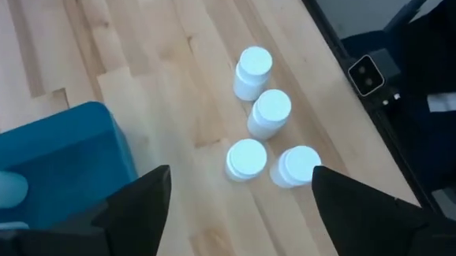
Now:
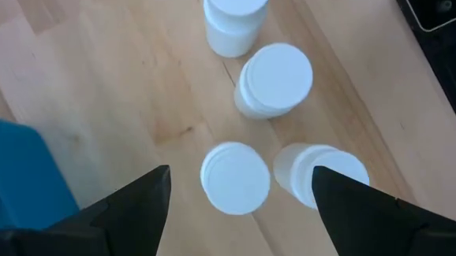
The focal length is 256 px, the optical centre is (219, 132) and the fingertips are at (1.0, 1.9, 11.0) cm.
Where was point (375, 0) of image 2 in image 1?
[333, 77]
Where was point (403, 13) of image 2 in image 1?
[351, 86]
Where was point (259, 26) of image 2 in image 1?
[265, 81]
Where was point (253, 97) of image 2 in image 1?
[259, 114]
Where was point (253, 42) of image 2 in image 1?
[261, 91]
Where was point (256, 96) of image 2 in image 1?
[261, 113]
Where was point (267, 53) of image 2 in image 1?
[269, 94]
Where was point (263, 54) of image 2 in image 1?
[266, 94]
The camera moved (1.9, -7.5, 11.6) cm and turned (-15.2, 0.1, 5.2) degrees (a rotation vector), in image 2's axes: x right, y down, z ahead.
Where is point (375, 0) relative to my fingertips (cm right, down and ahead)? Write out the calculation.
Same point in image 1: (333, 77)
Lens distortion: small
With the camera's turn undone = (333, 77) rotated by (15.2, -0.1, -5.2) degrees = (335, -12)
Parallax in x = 335 − 375 = -40 px
Pixels from centre = 335 − 219 = 116 px
Depth = (focal length × move right − pixels from centre × move ahead) ÷ parallax = (256 × 1.9 − 116 × 11.6) ÷ (-40) = (486.4 − 1345.6) ÷ (-40) = -859.2 ÷ (-40) = 21.5 cm
Right of the camera ≈ 13.2 cm
Down from the camera ≈ -11.2 cm
From the fingertips = (right, down, depth) − fingertips = (13.2, -11.2, 21.5) − (1.0, 1.9, 11.0) = (12.2, -13.1, 10.5) cm
Would closing now pinch that exact spot? no
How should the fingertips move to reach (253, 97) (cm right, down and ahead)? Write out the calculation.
Same point in image 1: (259, 114)
Lens distortion: small
With the camera's turn undone = (259, 114) rotated by (15.2, -0.1, -5.2) degrees = (256, 39)
Parallax in y = 39 − 97 = -58 px
Pixels from centre = 39 − 132 = -93 px
Depth = (focal length × move down − pixels from centre × move ahead) ÷ parallax = (256 × (-7.5) − (-93) × 11.6) ÷ (-58) = (-1920 − (-1078.8)) ÷ (-58) = -841.2 ÷ (-58) = 14.5 cm
Right of the camera = (x − centre x) × depth ÷ focal length = (253 − 219) × 14.5 ÷ 256 = 1.9 cm
Down from the camera = (y − centre y) × depth ÷ focal length = (97 − 132) × 14.5 ÷ 256 = -2.0 cm
From the fingertips = (right, down, depth) − fingertips = (1.9, -2.0, 14.5) − (1.0, 1.9, 11.0) = (0.9, -3.9, 3.5) cm
Would closing now pinch that exact spot? no
